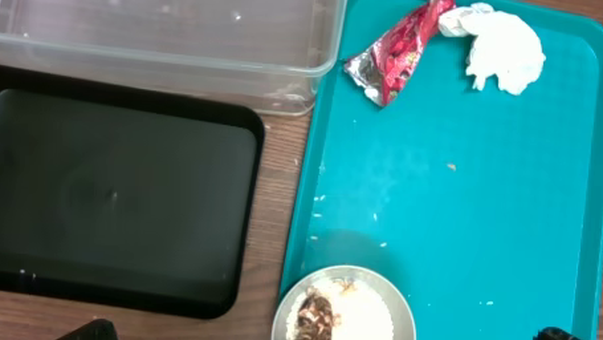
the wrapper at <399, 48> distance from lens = 415 millimetres
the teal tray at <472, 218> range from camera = 410 millimetres
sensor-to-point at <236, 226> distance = 403 millimetres
